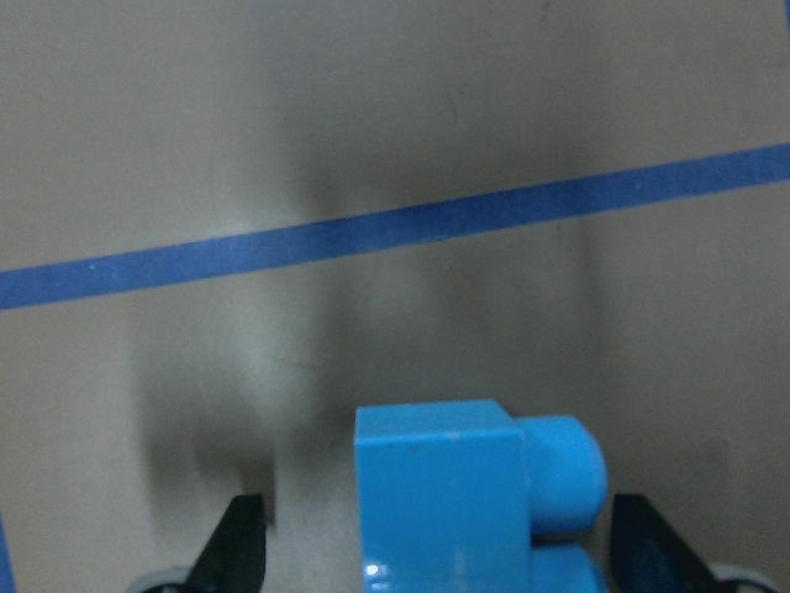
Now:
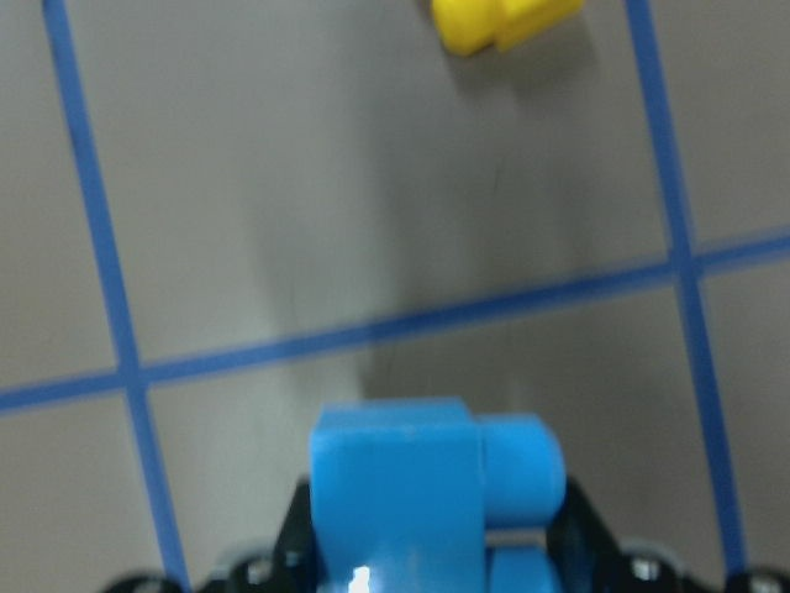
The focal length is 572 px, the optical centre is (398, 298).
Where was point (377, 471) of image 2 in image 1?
moved
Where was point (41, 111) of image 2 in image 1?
out of view
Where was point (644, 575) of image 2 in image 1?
on the gripper
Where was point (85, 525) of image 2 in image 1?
out of view
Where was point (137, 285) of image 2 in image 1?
out of view
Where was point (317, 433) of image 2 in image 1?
moved
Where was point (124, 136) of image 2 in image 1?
out of view
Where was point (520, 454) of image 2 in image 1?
moved
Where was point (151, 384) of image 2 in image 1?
out of view
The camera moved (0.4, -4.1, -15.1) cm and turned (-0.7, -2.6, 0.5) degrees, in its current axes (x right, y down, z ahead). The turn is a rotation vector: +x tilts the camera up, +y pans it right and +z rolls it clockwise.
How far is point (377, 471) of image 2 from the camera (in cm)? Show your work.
Match in image 1: it moved, so can't triangulate
Depth ≈ 12.7 cm
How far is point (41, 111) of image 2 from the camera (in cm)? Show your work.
Match in image 1: out of view, so can't triangulate
Depth ≈ 29.4 cm
